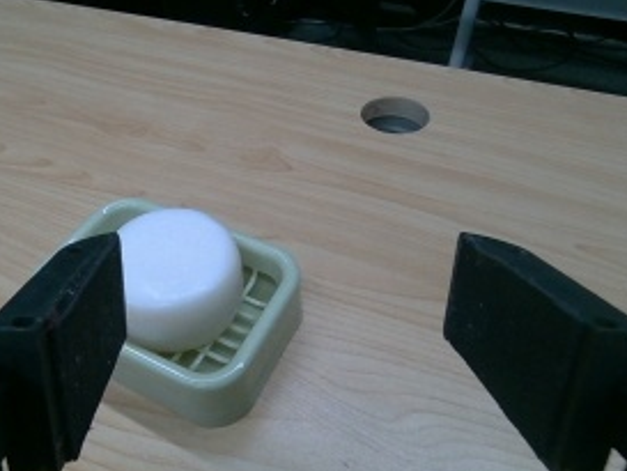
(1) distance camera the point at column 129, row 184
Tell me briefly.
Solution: Looks like 12.9 inches.
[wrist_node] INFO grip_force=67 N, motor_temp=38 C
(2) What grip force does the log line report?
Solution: 67 N
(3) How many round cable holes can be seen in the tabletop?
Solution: One hole
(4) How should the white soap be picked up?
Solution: Grip it gently but securely, as it may be slippery
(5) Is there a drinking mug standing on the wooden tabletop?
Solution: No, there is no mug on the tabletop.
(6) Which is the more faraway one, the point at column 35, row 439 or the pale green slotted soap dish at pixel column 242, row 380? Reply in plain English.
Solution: Looks like the pale green slotted soap dish at pixel column 242, row 380.
